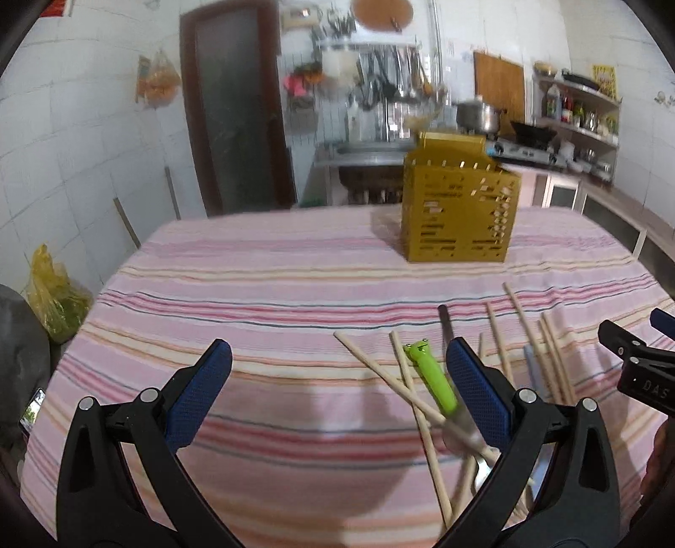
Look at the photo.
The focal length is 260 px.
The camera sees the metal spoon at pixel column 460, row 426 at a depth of 150 mm.
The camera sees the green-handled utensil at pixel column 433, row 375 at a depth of 187 mm.
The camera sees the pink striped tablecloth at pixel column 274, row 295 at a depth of 293 mm.
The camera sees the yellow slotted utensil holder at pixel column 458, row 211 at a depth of 294 mm.
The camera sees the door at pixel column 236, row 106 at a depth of 1272 mm.
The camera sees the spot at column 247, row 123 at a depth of 1345 mm.
